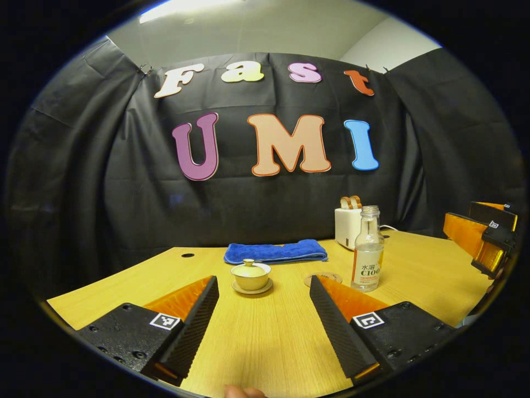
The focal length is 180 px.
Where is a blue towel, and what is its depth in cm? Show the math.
Position in the image: (306, 250)
Opposite edges: (224, 255), (325, 249)
Size in the image = sqrt((325 - 224)^2 + (255 - 249)^2) = 101 px
Actual size ≈ 31.3 cm
Depth = focal length * actual size / size in the image = 180 * 31.3 / 101 = 55.8 cm
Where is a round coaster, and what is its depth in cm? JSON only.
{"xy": [306, 281], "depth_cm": 36.3}
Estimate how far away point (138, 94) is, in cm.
62.7
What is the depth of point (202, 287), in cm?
12.3
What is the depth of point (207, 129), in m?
0.686
